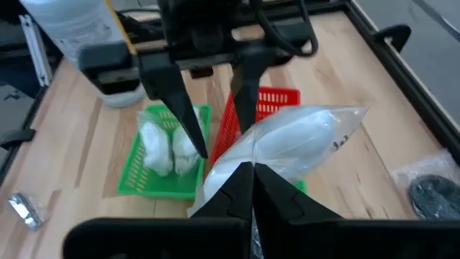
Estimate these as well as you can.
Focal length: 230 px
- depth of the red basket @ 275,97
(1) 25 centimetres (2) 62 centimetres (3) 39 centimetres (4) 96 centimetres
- 3
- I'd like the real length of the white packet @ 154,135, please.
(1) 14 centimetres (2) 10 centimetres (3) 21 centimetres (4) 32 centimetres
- 2
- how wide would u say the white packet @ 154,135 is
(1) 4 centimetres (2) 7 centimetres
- 1
